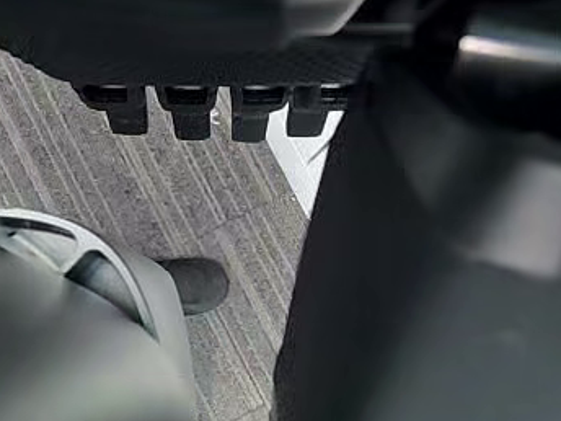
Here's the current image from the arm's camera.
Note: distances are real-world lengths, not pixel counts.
distance between the point at (92, 389) and the point at (87, 123) ... 563mm
Euclidean the point at (331, 354)–the point at (144, 44) ... 43mm
3D dist the point at (369, 201) to the point at (227, 224) ... 542mm
the point at (92, 389)/the point at (227, 224) closer to camera ... the point at (92, 389)
depth difference (the point at (87, 123) farther than the point at (144, 44)) ... 515mm
depth reading for the point at (2, 18) ... 54mm
